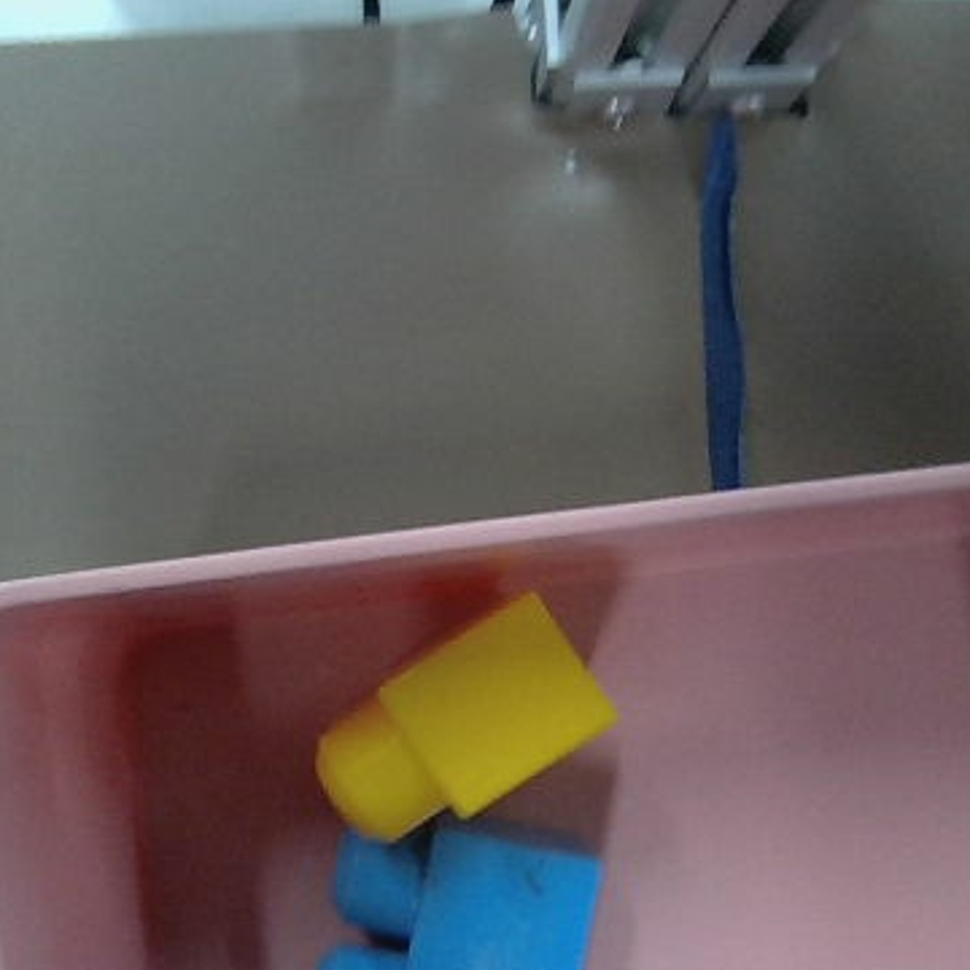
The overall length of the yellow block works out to 2 in.
